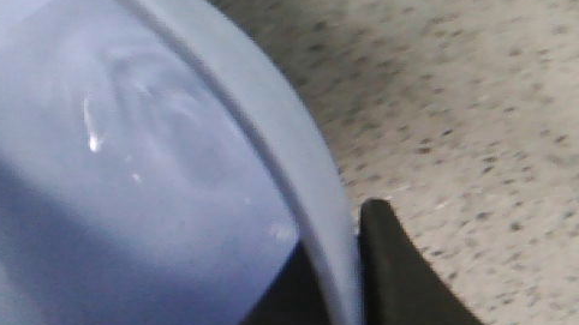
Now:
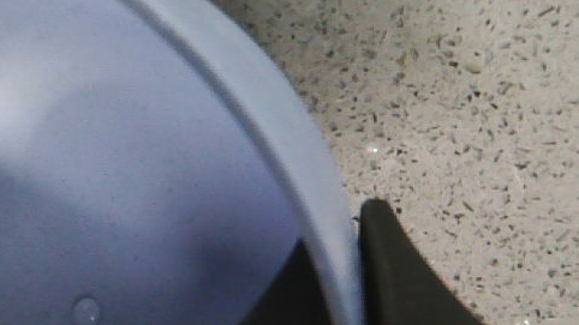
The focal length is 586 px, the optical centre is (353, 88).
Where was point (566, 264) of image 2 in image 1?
out of view
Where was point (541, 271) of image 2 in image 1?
out of view
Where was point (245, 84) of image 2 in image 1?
moved
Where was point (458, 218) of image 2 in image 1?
out of view
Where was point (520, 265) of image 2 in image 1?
out of view
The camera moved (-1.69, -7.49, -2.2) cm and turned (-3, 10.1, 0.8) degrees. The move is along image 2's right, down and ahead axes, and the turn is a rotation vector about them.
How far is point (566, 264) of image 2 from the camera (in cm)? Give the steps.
In image 1: out of view, so can't triangulate
Depth ≈ 17.4 cm
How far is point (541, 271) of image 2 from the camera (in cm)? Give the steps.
In image 1: out of view, so can't triangulate
Depth ≈ 17.6 cm
